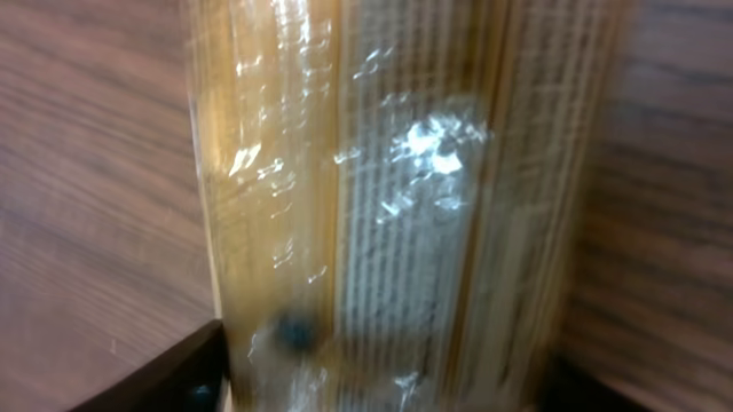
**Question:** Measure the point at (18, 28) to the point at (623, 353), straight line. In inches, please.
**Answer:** ~7.7 inches.

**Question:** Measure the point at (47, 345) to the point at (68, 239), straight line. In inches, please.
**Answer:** ~2.4 inches.

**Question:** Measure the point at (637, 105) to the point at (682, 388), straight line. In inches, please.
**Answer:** ~2.6 inches.

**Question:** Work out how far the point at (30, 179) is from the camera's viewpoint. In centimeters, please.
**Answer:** ~13.5 centimeters.

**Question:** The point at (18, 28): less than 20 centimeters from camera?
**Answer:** Yep.

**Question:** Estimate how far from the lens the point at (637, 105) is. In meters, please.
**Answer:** ~0.073 meters.

